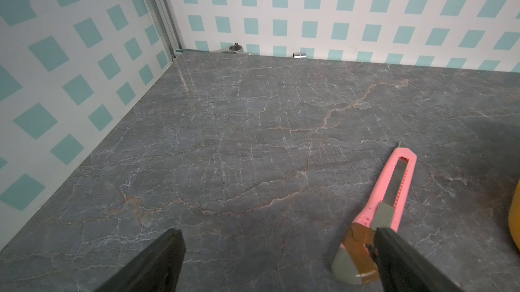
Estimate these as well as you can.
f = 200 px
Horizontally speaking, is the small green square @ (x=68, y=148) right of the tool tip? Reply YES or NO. NO
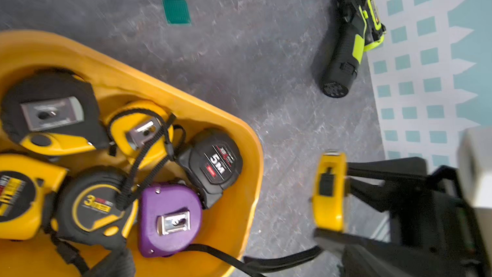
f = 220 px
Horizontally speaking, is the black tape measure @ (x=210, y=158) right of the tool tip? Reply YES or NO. NO
